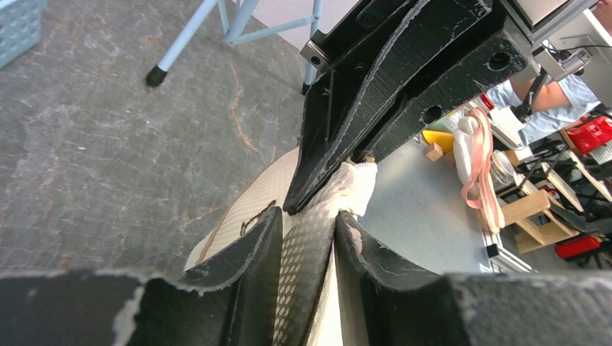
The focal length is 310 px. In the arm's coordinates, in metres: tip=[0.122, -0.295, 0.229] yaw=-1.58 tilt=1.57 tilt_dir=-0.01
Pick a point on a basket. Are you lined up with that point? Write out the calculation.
Basket: pixel (19, 30)
Where the gripper would land if lowered vertically: (184, 319)
Error right in the picture ≈ -0.229 m
Error up in the picture ≈ 0.224 m
Picture right, in the arm's axes = (cos(yaw), sin(yaw)) = (cos(-1.58), sin(-1.58)) = (-0.009, -1.000)
Picture up, in the arm's axes = (-sin(yaw), cos(yaw)) = (1.000, -0.009)
Move = error right × picture right + error up × picture up = -0.229 × (-0.009, -1.000) + 0.224 × (1.000, -0.009) = (0.226, 0.227) m
Target = tip + move = (0.122, -0.295) + (0.226, 0.227) = (0.348, -0.068) m
Distance to move = √(0.226² + 0.227²) = 0.320 m
Lined up (within 0.02 m)? 0.320 ≥ 0.02, so no
